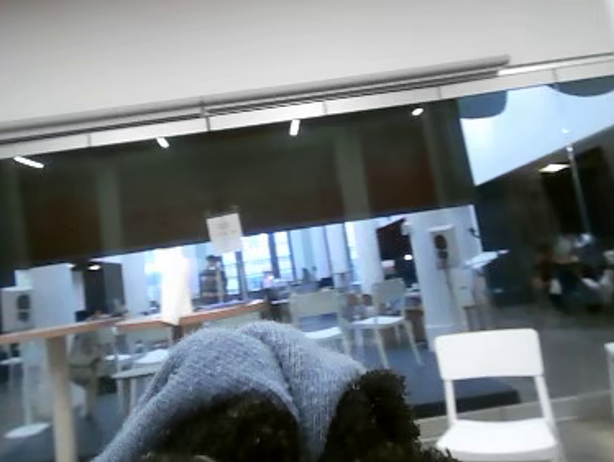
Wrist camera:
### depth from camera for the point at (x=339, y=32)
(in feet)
9.2

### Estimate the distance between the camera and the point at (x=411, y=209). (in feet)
10.7

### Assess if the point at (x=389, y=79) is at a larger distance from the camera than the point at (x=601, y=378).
no

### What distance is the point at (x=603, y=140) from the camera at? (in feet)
11.0

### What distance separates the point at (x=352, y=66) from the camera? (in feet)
9.2

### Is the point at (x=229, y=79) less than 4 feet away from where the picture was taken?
no

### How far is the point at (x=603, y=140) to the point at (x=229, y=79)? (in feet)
7.3

